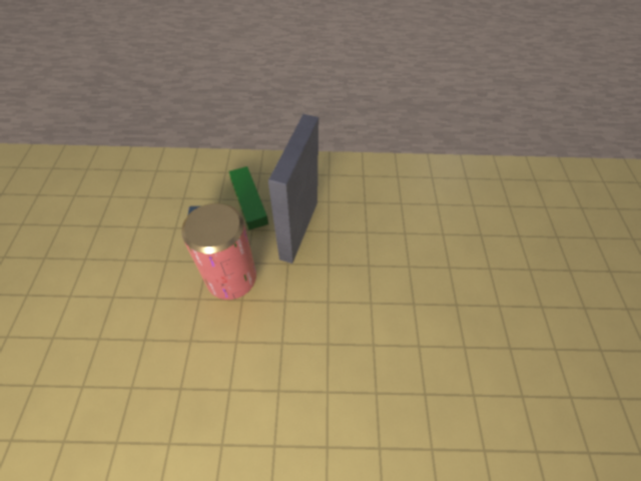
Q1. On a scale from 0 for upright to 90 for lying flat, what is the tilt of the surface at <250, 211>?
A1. Roughly 89 degrees.

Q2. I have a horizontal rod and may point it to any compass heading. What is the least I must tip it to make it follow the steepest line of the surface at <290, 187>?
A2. Roughly 90 degrees.

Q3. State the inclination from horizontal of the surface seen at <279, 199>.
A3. Roughly 90 degrees.

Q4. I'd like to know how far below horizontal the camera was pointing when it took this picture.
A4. Roughly 56 degrees.

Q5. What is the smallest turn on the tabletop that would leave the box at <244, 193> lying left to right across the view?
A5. Roughly 69 degrees.

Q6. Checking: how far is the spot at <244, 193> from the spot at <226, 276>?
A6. Roughly 17cm.

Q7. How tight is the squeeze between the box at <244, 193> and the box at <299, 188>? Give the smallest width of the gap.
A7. Roughly 4cm.

